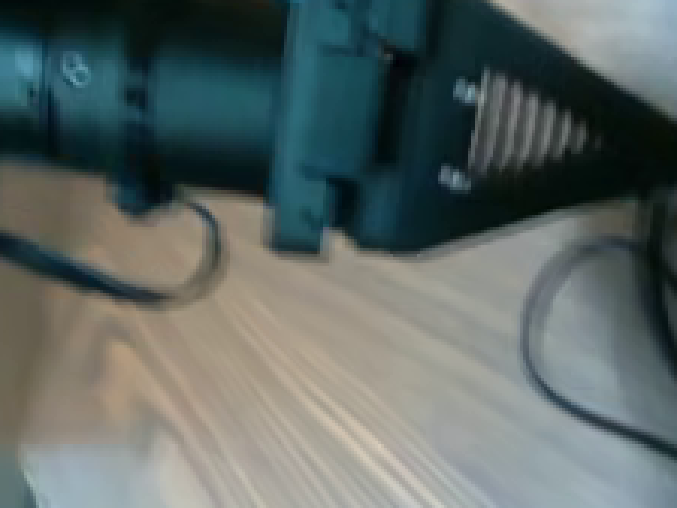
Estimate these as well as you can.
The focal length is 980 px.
| distant one of pixel column 581, row 249, pixel column 152, row 385 | Pixel column 152, row 385. |
| distance pixel column 581, row 249 to pixel column 512, row 46 | 100 mm. |
| pixel column 672, row 294/pixel column 445, row 412 farther from lens | Pixel column 445, row 412. |
| pixel column 445, row 412 ↔ pixel column 672, row 294 distance | 116 mm. |
| pixel column 512, row 46 depth from viewpoint | 225 mm. |
| camera-to-pixel column 300, row 249 distance | 213 mm. |
| pixel column 563, row 61 distance from lens | 231 mm. |
| estimated 3D distance, pixel column 300, row 249 to pixel column 152, row 385 | 467 mm. |
